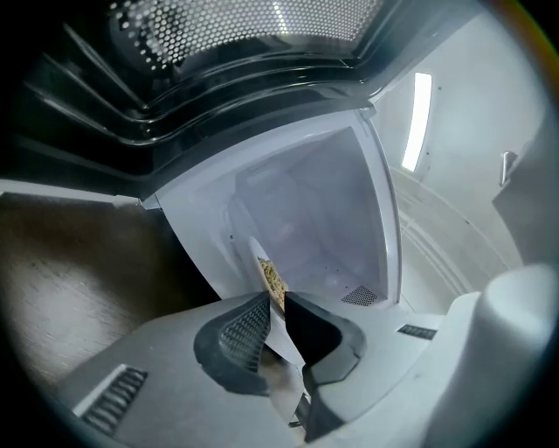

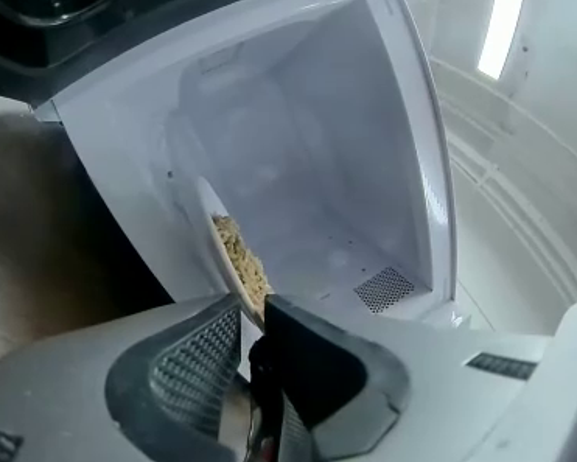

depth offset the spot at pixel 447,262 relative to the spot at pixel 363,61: 8.5 cm
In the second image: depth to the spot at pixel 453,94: 212.7 cm
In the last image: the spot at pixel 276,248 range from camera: 40.3 cm
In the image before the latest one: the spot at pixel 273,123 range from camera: 8.3 cm
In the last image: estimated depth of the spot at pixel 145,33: 6.9 cm
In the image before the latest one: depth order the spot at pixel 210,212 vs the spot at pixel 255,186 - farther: the spot at pixel 255,186
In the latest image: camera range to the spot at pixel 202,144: 34.4 cm
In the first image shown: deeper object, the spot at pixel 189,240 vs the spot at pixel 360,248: the spot at pixel 360,248
